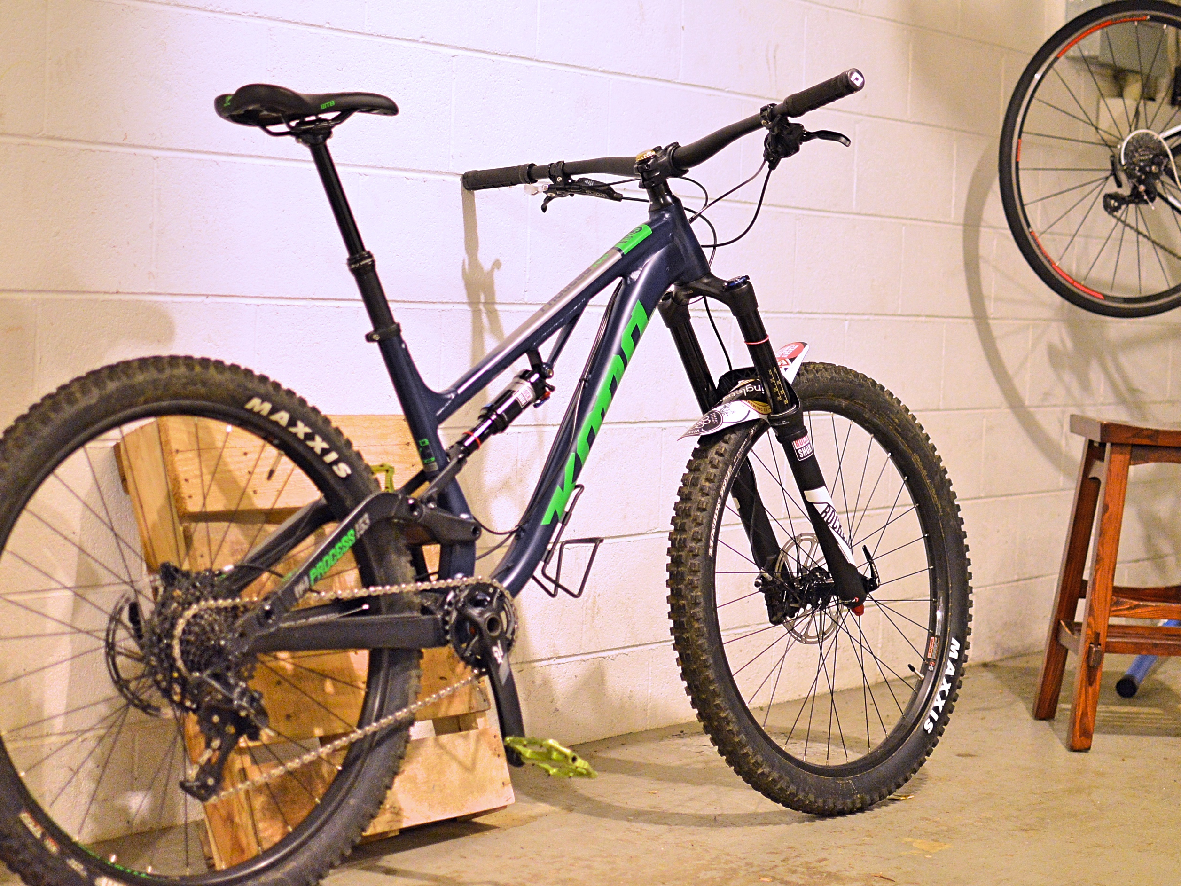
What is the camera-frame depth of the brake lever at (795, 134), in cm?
289.5
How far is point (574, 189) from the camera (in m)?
3.225
